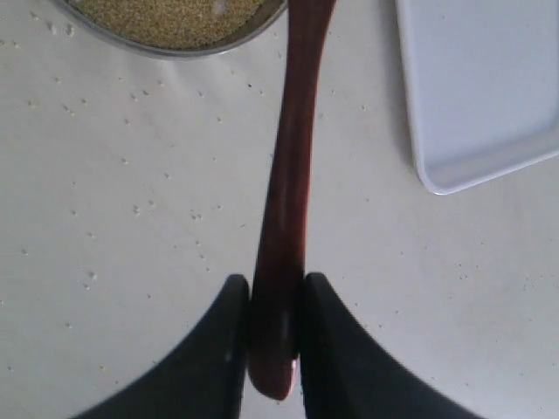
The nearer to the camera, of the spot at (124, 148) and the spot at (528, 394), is the spot at (124, 148).
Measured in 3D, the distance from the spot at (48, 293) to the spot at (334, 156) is 20 cm.
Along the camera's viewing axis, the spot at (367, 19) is 31 cm out.
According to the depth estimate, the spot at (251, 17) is 22 cm from the camera.
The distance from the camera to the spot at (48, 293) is 25 cm.
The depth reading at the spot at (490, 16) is 35 cm.
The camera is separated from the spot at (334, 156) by 31 cm.
